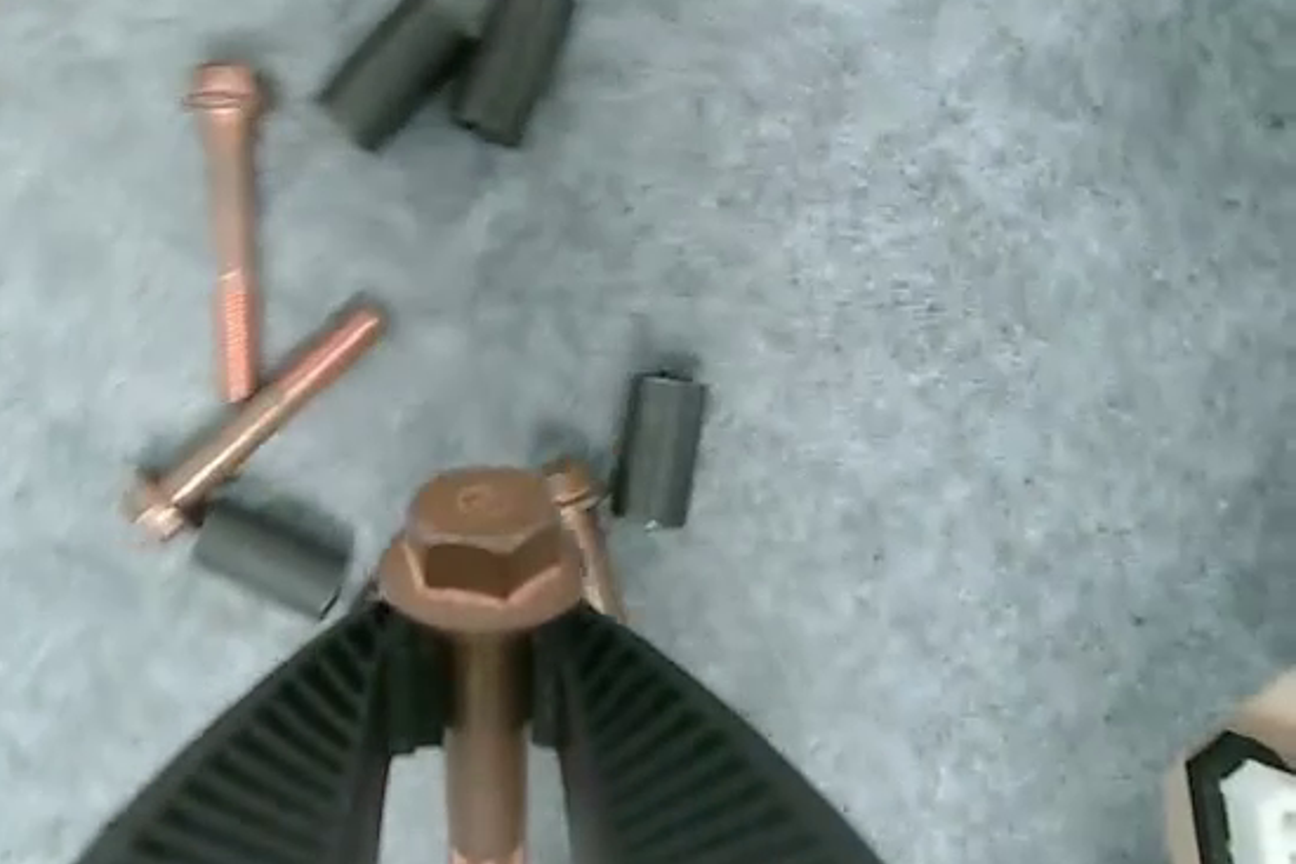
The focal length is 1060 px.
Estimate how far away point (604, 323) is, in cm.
25.2
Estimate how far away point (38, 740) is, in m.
0.269
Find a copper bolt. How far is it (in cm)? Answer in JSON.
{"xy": [161, 504], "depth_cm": 24.5}
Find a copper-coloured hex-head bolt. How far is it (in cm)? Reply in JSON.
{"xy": [225, 100], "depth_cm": 23.4}
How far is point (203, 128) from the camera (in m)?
0.250
